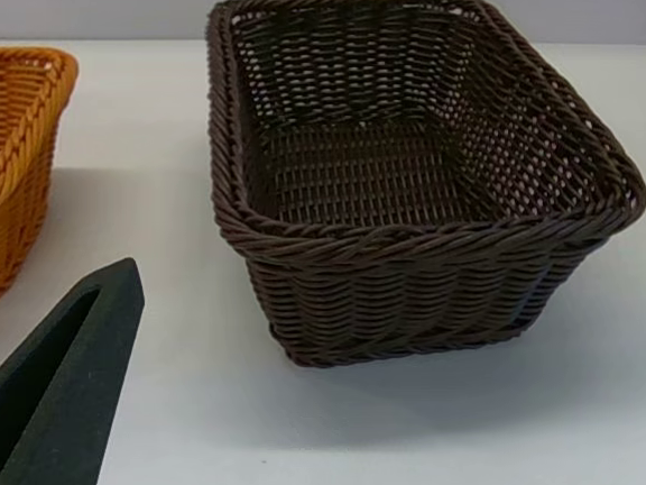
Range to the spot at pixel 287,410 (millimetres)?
Maybe 337 millimetres.
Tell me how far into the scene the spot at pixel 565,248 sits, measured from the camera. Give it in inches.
The spot at pixel 565,248 sits about 11.7 inches away.
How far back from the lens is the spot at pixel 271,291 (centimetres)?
I'd estimate 31.4 centimetres.
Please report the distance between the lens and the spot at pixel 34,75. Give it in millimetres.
It's roughly 478 millimetres from the lens.
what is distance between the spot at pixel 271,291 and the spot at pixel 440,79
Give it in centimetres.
27.2 centimetres or so.
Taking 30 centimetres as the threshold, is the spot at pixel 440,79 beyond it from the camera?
Yep
